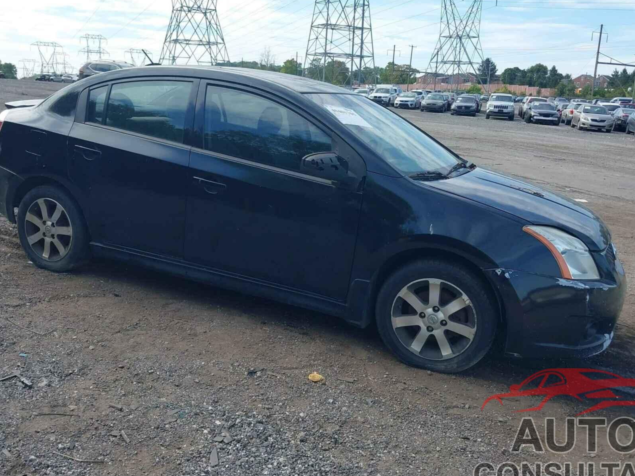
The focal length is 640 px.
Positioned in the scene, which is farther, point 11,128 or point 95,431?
point 11,128

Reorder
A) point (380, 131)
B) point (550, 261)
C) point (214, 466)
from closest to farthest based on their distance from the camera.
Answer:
point (214, 466) → point (550, 261) → point (380, 131)

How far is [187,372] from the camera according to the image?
12.3 feet

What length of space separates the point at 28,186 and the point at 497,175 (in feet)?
12.3

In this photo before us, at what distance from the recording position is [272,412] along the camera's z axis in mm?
3381

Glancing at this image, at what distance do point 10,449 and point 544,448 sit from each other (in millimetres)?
2553

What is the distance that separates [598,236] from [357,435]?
2.08 m

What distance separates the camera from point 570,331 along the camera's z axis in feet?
12.3

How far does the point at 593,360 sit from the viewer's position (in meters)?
4.34

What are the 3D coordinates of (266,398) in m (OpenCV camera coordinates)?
(-0.28, 0.88, 3.51)

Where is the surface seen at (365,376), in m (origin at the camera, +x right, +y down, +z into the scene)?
(0.29, 0.83, 3.87)

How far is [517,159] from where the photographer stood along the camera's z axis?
16392mm

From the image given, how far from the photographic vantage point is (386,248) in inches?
157

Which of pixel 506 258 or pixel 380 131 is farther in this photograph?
pixel 380 131

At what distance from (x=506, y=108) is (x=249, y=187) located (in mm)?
39363

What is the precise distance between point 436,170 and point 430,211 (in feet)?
2.33

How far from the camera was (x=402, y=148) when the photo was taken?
15.0 feet

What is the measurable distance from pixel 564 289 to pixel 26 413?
9.77 feet

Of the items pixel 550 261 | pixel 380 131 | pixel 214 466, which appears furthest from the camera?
pixel 380 131

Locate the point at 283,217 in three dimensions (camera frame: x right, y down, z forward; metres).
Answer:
(-0.22, -0.14, 4.24)

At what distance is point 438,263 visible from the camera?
12.7 ft

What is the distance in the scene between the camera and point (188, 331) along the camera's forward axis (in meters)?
4.33

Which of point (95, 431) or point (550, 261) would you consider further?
point (550, 261)
